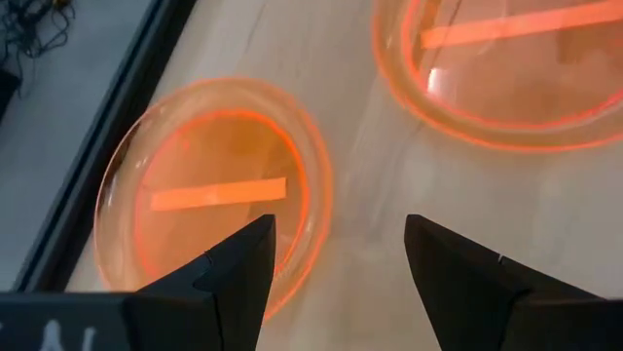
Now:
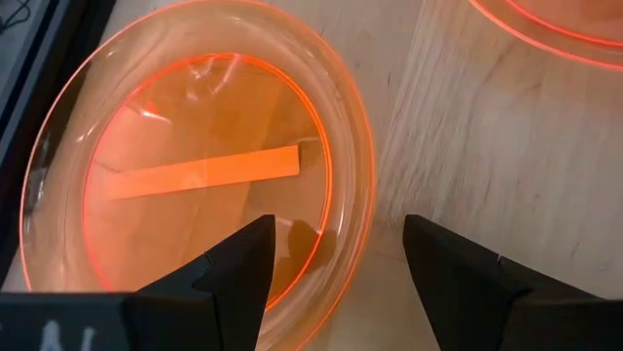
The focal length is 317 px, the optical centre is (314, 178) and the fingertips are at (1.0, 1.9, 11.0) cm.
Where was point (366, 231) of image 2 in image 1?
[324, 239]
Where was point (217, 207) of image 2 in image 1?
[227, 219]
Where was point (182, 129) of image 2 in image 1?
[206, 161]
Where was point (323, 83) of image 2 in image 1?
[302, 136]
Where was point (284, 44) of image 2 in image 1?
[277, 110]
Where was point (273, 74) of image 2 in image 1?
[270, 128]
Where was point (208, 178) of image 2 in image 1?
[222, 198]
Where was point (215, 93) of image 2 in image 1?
[230, 137]
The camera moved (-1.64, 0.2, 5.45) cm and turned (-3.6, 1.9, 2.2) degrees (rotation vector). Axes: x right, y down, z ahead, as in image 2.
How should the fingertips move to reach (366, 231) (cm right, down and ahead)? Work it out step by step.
Match in image 1: (324, 239)
Lens distortion: small
With the camera's turn undone = (324, 239) rotated by (3.6, -1.9, -2.2) degrees = (315, 218)
Parallax in x = 315 - 366 = -51 px
Pixels from centre = 315 - 314 = 1 px
Depth = (focal length * move right - pixels from centre * move ahead) / parallax = (317 * (-1.64) - 1 * 5.45) / (-51) = (-519.88 - 5.45) / (-51) = -525.33 / (-51) = 10.3 cm
Right of the camera = (x - centre x) * depth / focal length = (366 - 314) * 10.3 / 317 = 1.7 cm
Down from the camera = (y - centre y) * depth / focal length = (231 - 178) * 10.3 / 317 = 1.7 cm
Offset = (right, down, depth) - fingertips = (1.7, 1.7, 10.3) - (1.0, 1.9, 11.0) = (0.7, -0.2, -0.7) cm
Is that point where the fingertips would close? yes
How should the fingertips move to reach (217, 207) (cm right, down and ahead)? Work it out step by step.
Match in image 1: (227, 219)
Lens distortion: small
With the camera's turn undone = (227, 219) rotated by (3.6, -1.9, -2.2) degrees = (217, 203)
Parallax in y = 203 - 207 = -4 px, too small to triangulate
Estimated depth ≈ 12.5 cm
Right of the camera = (x - centre x) * depth / focal length = (217 - 314) * 12.5 / 317 = -3.8 cm
Down from the camera = (y - centre y) * depth / focal length = (207 - 178) * 12.5 / 317 = 1.1 cm
Offset = (right, down, depth) - fingertips = (-3.8, 1.1, 12.5) - (1.0, 1.9, 11.0) = (-4.8, -0.8, 1.5) cm
Is that point where the fingertips would close? no
